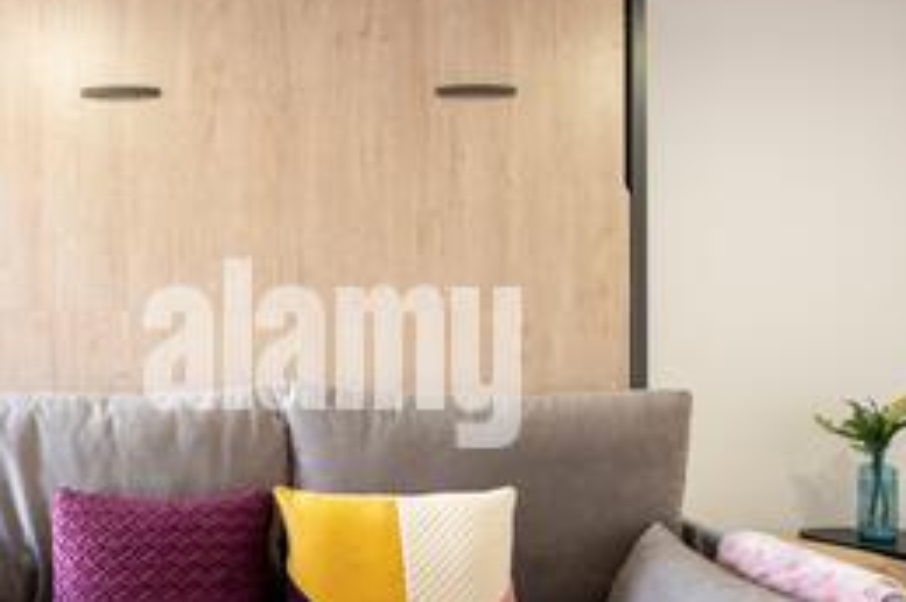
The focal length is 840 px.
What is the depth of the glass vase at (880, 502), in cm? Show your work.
Edge pixels: (880, 457), (878, 544)
True span ≈ 27.0 cm
Span in the image = sqrt((880 - 878)^2 + (544 - 457)^2) = 87 px
Distance from the camera = focal length * true span / span in the image = 840 * 27.0 / 87 = 260.7 cm
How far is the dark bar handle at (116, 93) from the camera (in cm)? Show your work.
Edge pixels: (79, 93), (163, 93)
True span ≈ 22.8 cm
Span in the image = 163 - 79 = 84 px
Distance from the camera = focal length * true span / span in the image = 840 * 22.8 / 84 = 228.0 cm
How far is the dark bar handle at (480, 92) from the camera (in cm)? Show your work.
Edge pixels: (434, 91), (518, 91)
True span ≈ 22.8 cm
Span in the image = 518 - 434 = 84 px
Distance from the camera = focal length * true span / span in the image = 840 * 22.8 / 84 = 228.0 cm
